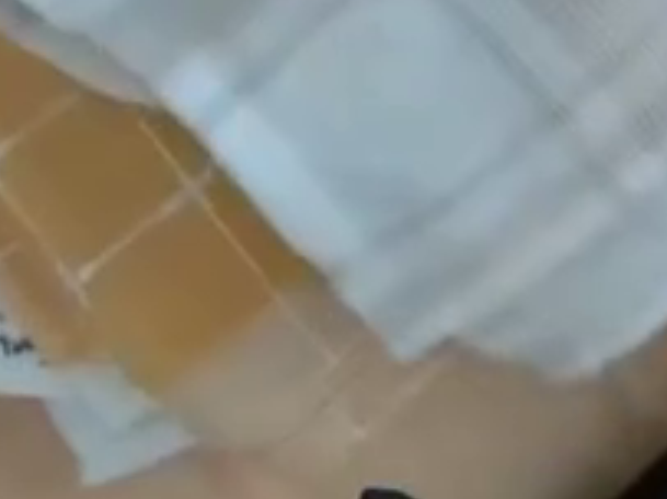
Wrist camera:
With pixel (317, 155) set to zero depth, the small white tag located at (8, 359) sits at 0.056 meters.
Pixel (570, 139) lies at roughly 0.193 meters from the camera.
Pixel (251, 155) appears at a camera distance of 0.187 meters.
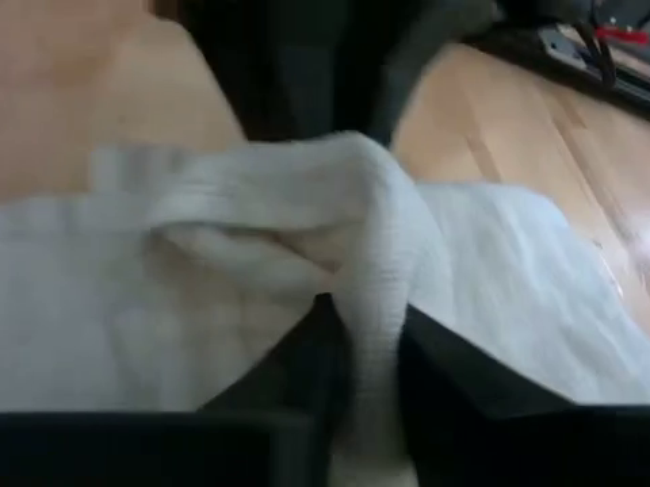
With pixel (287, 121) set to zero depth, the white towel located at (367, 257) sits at -0.021 meters.
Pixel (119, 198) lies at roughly 0.159 meters from the camera.
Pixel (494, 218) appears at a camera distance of 0.199 meters.
